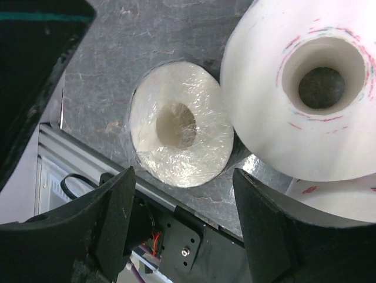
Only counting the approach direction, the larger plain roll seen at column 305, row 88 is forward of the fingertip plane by 10.0 cm.
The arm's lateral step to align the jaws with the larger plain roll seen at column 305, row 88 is 11.8 cm right.
